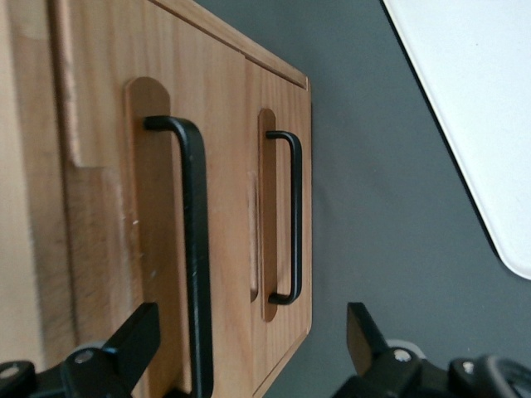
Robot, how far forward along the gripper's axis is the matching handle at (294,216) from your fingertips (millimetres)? 156 millimetres.
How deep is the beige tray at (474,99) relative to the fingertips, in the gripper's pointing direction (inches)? 7.6 inches.
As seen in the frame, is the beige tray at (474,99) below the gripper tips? No.
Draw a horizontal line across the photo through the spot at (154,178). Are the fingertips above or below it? Below.
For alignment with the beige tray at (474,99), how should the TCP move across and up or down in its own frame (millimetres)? Right by 220 millimetres, up by 133 millimetres.
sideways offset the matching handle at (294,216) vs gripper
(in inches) Right by 1.3 inches.
